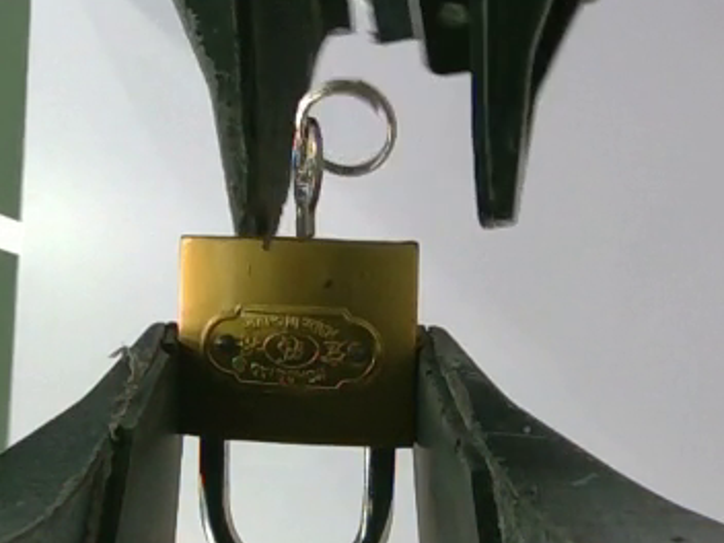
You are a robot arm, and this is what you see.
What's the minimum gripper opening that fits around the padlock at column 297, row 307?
Close to 3.5 cm.
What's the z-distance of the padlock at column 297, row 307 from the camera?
Roughly 13.3 cm.
